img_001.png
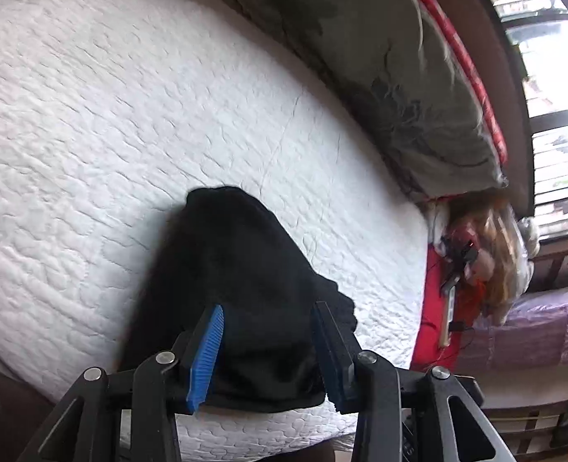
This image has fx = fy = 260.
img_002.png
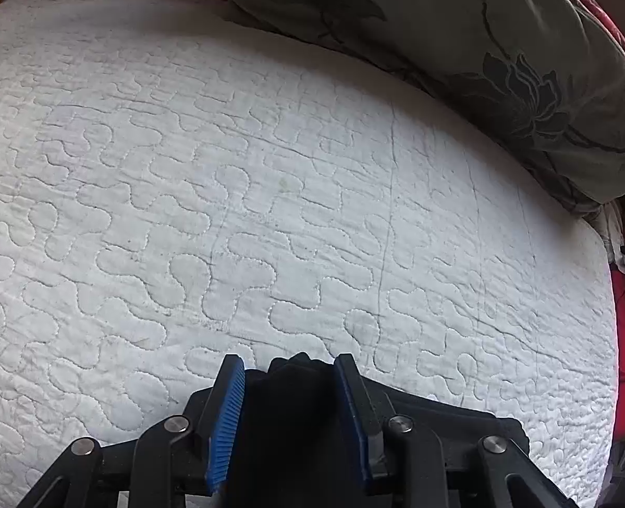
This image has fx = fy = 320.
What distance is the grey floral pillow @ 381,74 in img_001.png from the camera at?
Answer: The z-distance from the camera to the grey floral pillow @ 381,74 in img_001.png is 355 mm.
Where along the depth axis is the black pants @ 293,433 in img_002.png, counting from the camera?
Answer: The range from the camera to the black pants @ 293,433 in img_002.png is 119 mm.
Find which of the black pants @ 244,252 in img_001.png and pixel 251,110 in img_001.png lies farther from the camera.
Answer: Between pixel 251,110 in img_001.png and the black pants @ 244,252 in img_001.png, the one that lies farther from the camera is pixel 251,110 in img_001.png.
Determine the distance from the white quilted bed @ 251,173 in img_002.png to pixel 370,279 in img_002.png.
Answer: A straight line from the white quilted bed @ 251,173 in img_002.png to pixel 370,279 in img_002.png would be 99 mm long.
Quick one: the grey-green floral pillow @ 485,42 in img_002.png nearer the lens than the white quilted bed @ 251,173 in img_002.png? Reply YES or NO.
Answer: NO
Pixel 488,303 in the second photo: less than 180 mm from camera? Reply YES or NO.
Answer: NO
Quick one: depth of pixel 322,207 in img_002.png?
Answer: From where the picture was taken, pixel 322,207 in img_002.png is about 203 mm away.
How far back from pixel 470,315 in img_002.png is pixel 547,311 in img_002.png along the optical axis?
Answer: Subtracting the depth of pixel 470,315 in img_002.png from that of pixel 547,311 in img_002.png gives 53 mm.
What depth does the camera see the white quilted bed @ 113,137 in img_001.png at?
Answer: The distance from the camera to the white quilted bed @ 113,137 in img_001.png comes out to 154 mm.
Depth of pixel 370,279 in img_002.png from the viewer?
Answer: Looking through the camera, pixel 370,279 in img_002.png is about 194 mm away.
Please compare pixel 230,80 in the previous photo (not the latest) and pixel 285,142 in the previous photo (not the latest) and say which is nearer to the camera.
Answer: Checking pixel 230,80 in the previous photo (not the latest) against pixel 285,142 in the previous photo (not the latest), the one with less depth is pixel 230,80 in the previous photo (not the latest).
